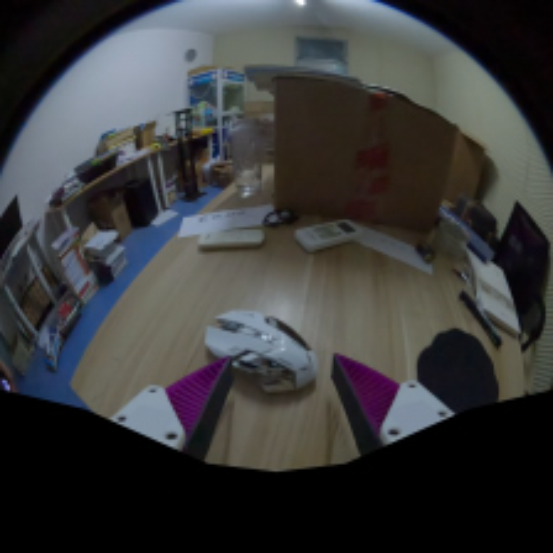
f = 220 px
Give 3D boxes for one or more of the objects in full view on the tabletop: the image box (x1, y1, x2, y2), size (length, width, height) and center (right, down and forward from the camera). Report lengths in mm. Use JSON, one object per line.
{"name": "white computer mouse", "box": [205, 311, 318, 393], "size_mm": [123, 64, 40], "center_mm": [-18, 75, 214]}

